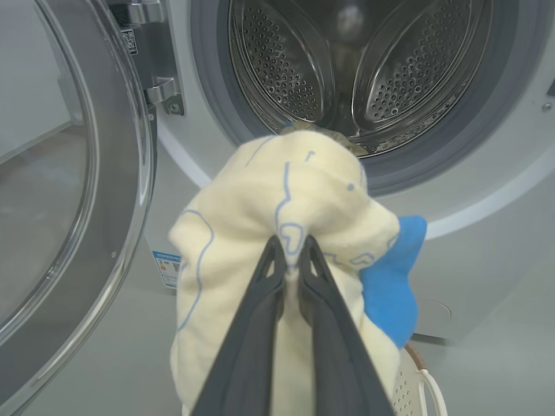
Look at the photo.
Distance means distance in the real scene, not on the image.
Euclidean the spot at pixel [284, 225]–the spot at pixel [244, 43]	30 cm
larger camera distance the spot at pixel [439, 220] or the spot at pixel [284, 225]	The spot at pixel [439, 220]
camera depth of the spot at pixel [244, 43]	32 cm
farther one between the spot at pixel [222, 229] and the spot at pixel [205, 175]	The spot at pixel [205, 175]
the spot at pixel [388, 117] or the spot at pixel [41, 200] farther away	The spot at pixel [388, 117]
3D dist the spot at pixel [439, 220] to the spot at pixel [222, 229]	34 cm
